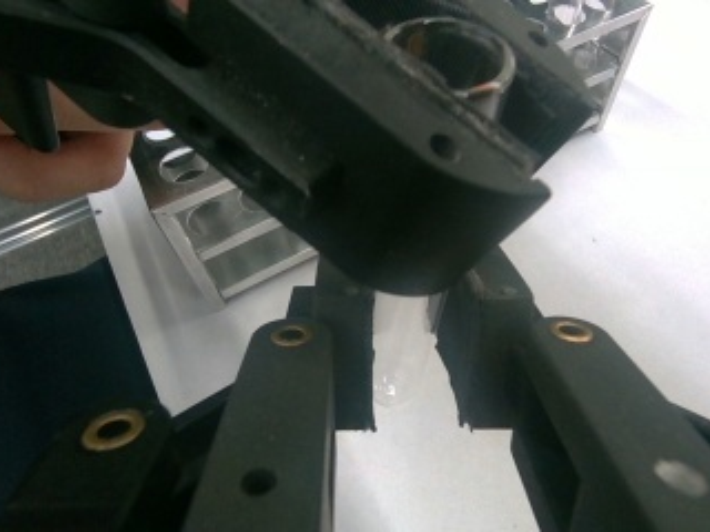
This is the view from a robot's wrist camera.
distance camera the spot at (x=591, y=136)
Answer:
276 mm
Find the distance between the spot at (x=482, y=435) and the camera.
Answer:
184 mm
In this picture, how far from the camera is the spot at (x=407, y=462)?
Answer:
181 mm
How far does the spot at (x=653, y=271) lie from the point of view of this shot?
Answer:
221 mm
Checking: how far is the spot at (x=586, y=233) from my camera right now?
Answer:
236 mm
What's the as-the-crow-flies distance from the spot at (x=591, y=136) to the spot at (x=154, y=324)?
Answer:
258 mm
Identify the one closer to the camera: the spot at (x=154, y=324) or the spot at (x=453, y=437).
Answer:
The spot at (x=453, y=437)
